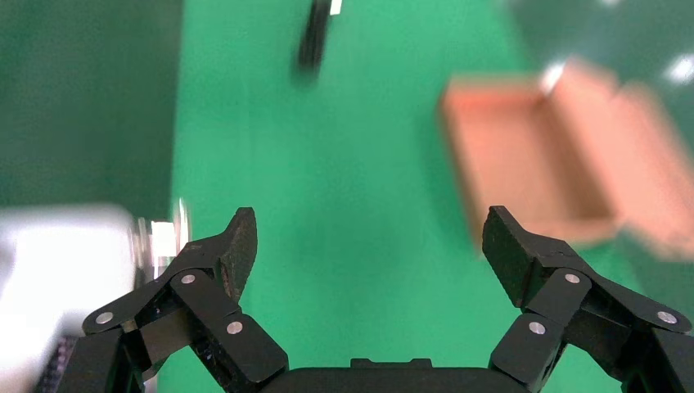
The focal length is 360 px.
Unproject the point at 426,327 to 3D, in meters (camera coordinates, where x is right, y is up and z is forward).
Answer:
(0.091, -0.149, 0.416)

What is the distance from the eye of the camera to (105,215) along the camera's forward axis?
1.428ft

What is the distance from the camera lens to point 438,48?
59.0 cm

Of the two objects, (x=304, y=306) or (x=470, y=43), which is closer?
(x=304, y=306)

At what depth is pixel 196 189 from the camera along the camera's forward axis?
45.9cm

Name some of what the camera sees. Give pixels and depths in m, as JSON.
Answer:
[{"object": "box", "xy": [532, 163], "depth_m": 0.518}]

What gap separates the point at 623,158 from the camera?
516mm

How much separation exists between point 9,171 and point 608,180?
0.791 metres

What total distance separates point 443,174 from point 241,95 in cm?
31.0

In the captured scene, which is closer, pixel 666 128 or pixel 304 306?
pixel 304 306

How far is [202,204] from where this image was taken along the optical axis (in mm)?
451

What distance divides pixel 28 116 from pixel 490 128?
0.650 meters

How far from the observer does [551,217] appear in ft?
1.603

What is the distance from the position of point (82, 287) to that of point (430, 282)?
1.324 ft

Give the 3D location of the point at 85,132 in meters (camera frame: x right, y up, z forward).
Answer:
(-0.357, 0.092, 0.478)

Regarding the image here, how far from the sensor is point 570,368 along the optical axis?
40.9cm

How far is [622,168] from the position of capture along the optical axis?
1.667 feet
